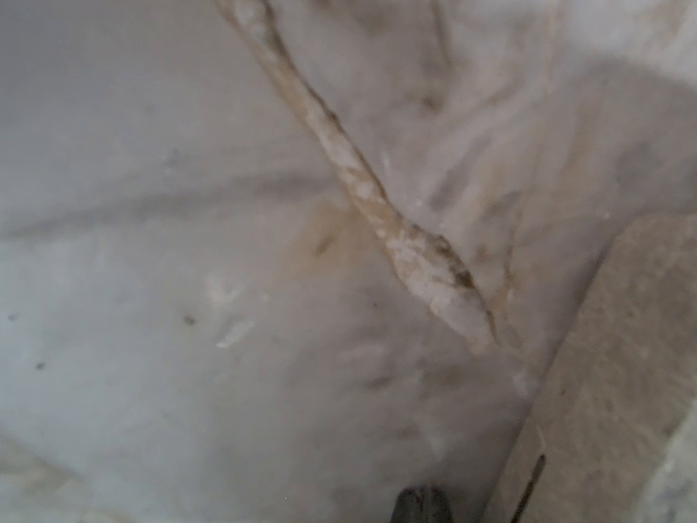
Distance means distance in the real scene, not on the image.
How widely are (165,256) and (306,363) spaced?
2.9 centimetres

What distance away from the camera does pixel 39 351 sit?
81 millimetres

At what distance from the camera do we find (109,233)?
7.3 cm

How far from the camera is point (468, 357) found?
7.7 centimetres

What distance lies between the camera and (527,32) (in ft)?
0.192

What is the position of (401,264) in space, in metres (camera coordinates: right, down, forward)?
(0.010, 0.001, 0.072)

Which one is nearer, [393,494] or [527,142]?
[527,142]

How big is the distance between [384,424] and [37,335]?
62 millimetres

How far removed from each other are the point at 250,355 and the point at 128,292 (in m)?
0.022

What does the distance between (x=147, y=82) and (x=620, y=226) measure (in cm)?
7.9

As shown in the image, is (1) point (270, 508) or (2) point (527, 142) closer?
(2) point (527, 142)

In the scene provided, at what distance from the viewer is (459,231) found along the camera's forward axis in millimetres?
69

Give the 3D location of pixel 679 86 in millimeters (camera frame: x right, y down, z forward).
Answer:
(54, -27, 59)

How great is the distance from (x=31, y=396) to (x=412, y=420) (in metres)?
0.069

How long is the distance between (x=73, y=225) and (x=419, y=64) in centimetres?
5.8

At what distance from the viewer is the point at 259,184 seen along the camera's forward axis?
0.225 feet

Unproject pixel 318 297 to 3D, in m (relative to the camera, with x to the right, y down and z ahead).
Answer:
(-0.005, 0.006, 0.075)

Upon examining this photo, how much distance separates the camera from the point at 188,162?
68 mm

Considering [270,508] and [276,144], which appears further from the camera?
[270,508]

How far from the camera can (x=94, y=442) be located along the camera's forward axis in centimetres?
8.7

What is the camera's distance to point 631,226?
0.065 meters
